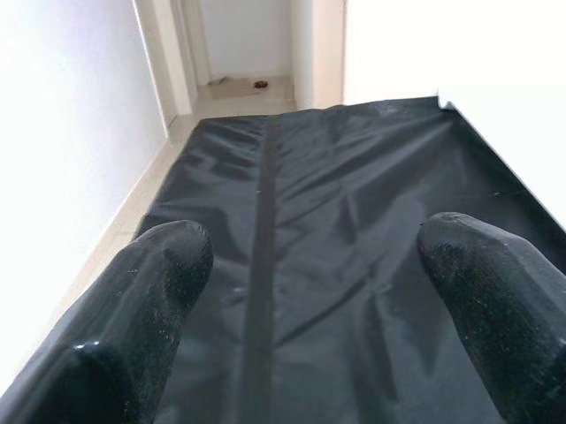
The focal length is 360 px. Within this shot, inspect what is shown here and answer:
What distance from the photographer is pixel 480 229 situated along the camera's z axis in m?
0.079

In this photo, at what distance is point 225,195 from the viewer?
365 millimetres

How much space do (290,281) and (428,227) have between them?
0.171 meters

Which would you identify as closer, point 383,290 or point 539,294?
point 539,294

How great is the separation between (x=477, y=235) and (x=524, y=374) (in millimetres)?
28

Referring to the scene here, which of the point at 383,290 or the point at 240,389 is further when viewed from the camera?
the point at 383,290

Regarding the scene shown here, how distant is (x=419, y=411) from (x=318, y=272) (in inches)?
4.37

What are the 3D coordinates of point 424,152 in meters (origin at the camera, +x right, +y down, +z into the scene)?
(0.154, -0.063, 0.394)

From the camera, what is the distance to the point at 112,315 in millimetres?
59

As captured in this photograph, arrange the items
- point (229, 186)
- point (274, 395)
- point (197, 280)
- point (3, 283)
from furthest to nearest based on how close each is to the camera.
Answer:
point (3, 283)
point (229, 186)
point (274, 395)
point (197, 280)

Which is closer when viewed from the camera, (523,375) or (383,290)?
(523,375)

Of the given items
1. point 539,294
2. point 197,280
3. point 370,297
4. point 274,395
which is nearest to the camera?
point 539,294

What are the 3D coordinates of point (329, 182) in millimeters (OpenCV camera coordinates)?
(45, -27, 365)

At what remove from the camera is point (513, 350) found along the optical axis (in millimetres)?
66

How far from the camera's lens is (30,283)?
2.928ft

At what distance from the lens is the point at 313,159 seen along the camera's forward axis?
1.334 feet

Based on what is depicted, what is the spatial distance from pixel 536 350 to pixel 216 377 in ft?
0.578

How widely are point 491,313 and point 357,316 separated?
0.533ft

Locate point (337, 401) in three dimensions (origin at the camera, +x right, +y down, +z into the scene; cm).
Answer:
(2.7, 10.0, 18.4)

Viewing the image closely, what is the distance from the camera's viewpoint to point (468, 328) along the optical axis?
0.261 feet

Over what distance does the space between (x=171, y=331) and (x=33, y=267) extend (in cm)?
104.1

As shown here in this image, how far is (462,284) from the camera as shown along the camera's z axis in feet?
0.265

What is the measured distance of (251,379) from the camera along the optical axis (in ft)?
0.648
